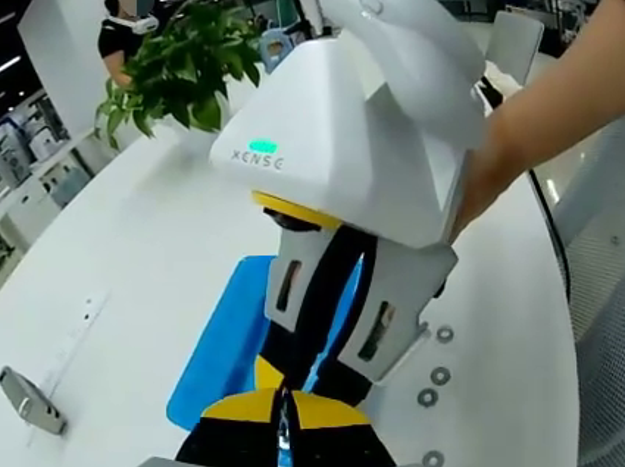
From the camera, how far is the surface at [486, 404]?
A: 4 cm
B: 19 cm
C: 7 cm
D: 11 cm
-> B
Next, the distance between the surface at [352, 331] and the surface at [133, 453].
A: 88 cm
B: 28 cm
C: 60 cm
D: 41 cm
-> B
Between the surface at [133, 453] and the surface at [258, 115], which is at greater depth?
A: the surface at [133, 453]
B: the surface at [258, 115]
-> A
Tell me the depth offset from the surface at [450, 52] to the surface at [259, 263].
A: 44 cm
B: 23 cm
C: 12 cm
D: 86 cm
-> B
